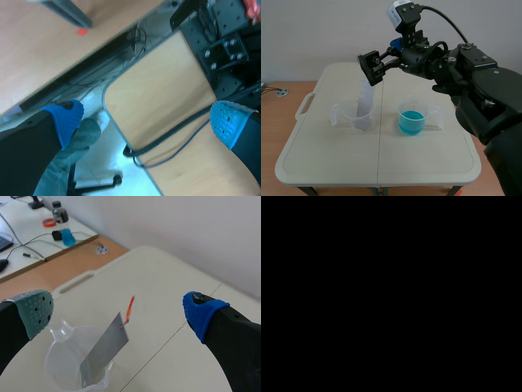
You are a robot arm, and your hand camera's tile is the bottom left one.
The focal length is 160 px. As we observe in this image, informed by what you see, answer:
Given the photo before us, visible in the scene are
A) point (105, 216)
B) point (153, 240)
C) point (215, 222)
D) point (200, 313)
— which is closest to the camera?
point (200, 313)

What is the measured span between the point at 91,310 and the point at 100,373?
0.523 feet

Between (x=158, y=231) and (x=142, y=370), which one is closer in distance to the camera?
(x=142, y=370)

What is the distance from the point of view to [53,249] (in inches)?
34.51

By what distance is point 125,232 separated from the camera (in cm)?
81.5

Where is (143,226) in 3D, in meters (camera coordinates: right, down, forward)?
(0.048, -0.294, 0.699)

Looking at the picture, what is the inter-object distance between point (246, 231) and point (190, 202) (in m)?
0.187

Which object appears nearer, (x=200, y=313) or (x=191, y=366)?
(x=200, y=313)

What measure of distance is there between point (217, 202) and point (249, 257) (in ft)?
0.605

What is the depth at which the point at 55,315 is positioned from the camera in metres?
0.355

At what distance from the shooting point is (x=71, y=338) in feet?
0.824

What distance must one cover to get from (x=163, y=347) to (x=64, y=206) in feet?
4.049

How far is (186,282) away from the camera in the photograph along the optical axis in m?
0.421

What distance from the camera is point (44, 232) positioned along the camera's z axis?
0.991m

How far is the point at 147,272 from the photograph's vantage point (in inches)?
17.54

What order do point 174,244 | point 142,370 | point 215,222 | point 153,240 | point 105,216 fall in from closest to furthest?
point 142,370 → point 215,222 → point 174,244 → point 153,240 → point 105,216

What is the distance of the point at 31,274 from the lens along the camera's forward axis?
0.762 metres

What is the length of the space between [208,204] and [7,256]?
3.158 feet

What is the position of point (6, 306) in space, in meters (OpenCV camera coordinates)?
(-0.061, 0.006, 0.076)

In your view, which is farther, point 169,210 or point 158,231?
point 158,231

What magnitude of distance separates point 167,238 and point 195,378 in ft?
1.712

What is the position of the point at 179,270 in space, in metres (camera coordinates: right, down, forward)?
(0.131, -0.065, 0.451)

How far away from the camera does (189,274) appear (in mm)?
441
